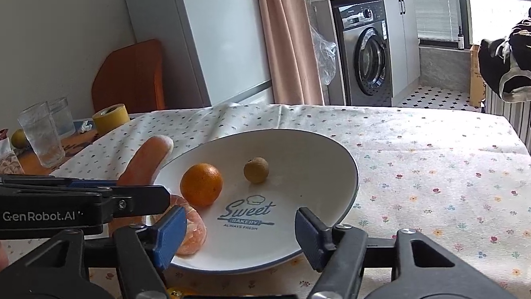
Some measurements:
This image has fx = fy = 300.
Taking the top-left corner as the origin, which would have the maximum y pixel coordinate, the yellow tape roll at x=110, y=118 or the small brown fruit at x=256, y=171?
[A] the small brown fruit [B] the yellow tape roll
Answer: [A]
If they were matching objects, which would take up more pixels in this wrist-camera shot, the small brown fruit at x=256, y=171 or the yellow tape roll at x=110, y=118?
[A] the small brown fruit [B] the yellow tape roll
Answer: [A]
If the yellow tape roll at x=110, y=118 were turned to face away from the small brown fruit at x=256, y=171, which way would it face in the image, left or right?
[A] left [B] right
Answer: [A]
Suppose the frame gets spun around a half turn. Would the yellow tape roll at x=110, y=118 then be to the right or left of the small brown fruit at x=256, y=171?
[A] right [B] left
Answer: [A]
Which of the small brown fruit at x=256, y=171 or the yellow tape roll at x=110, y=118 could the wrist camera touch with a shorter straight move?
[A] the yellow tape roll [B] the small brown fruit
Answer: [B]
